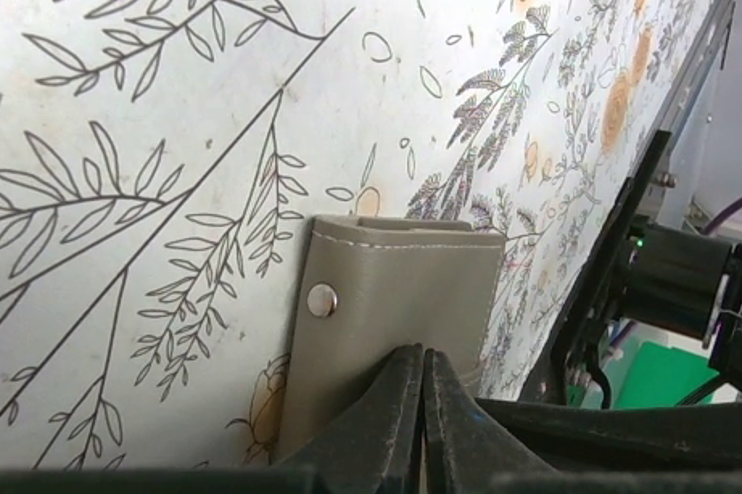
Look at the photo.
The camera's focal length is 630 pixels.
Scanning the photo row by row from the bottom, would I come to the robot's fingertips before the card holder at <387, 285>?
yes

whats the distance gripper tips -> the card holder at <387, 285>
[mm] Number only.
28

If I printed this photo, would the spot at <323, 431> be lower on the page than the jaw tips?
yes

